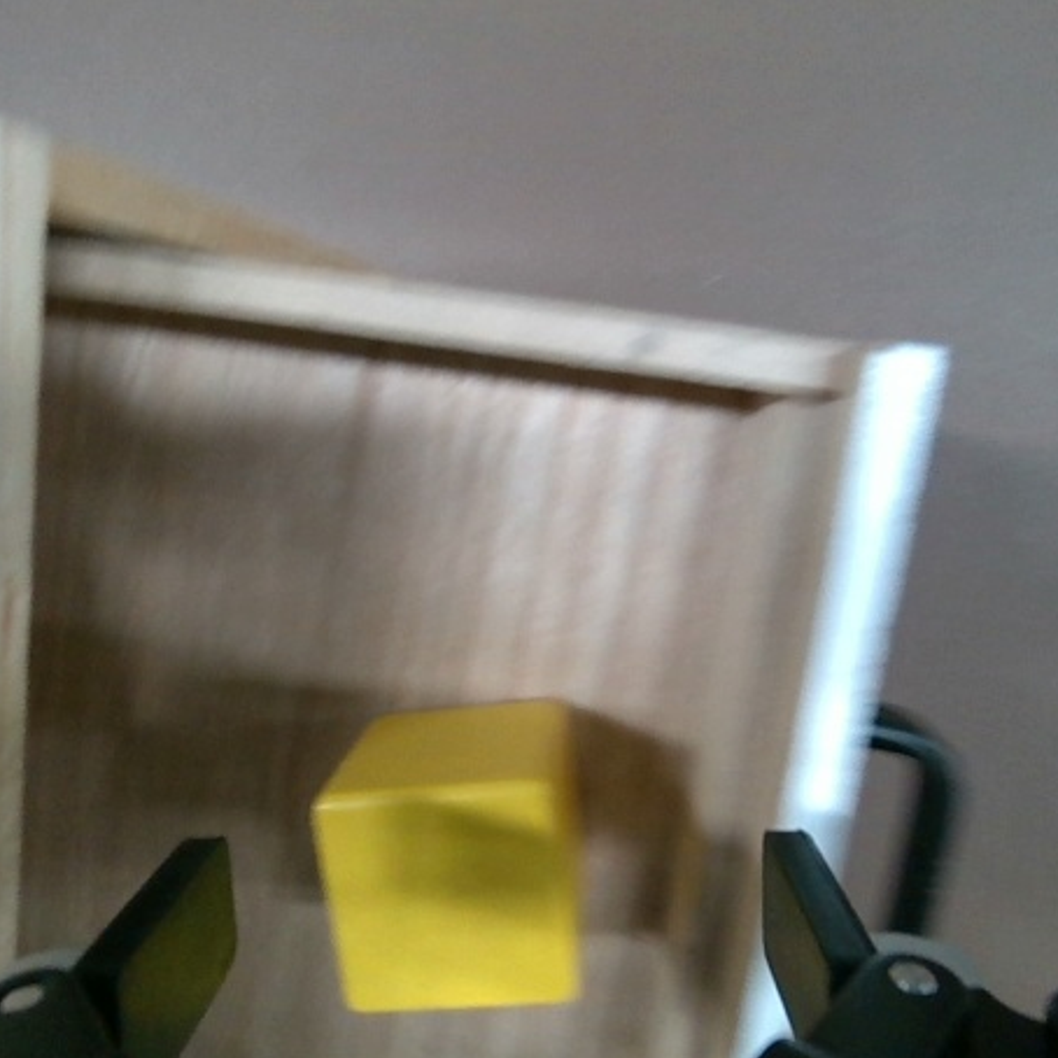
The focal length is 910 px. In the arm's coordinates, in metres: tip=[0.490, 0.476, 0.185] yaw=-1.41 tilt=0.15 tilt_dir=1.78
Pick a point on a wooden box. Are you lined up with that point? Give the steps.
Wooden box: at (322, 495)
Spot straight below the gripper: (501, 842)
Error right in the image ≈ -0.050 m
Error up in the image ≈ 0.060 m
Image right, in the arm's axes = (cos(yaw), sin(yaw)) = (cos(-1.41), sin(-1.41)) = (0.160, -0.987)
Image up, in the arm's axes = (-sin(yaw), cos(yaw)) = (0.987, 0.160)
Move = error right * image right + error up * image up = -0.050 * (0.160, -0.987) + 0.060 * (0.987, 0.160) = (0.051, 0.059) m
Target = tip + move = (0.490, 0.476) + (0.051, 0.059) = (0.541, 0.535) m
Distance to move = sqrt(0.051^2 + 0.059^2) = 0.078 m
Lined up (within 0.02 m)? 0.078 >= 0.02, so no
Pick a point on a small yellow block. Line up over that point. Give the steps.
Small yellow block: at (446, 819)
Spot straight below the gripper: (501, 842)
Error right in the image ≈ -0.011 m
Error up in the image ≈ 0.004 m
Image right, in the arm's axes = (cos(yaw), sin(yaw)) = (cos(-1.41), sin(-1.41)) = (0.160, -0.987)
Image up, in the arm's axes = (-sin(yaw), cos(yaw)) = (0.987, 0.160)
Move = error right * image right + error up * image up = -0.011 * (0.160, -0.987) + 0.004 * (0.987, 0.160) = (0.002, 0.011) m
Target = tip + move = (0.490, 0.476) + (0.002, 0.011) = (0.492, 0.487) m
Distance to move = sqrt(0.002^2 + 0.011^2) = 0.011 m
Lined up before moving (within 0.02 m)? 0.011 < 0.02, so yes
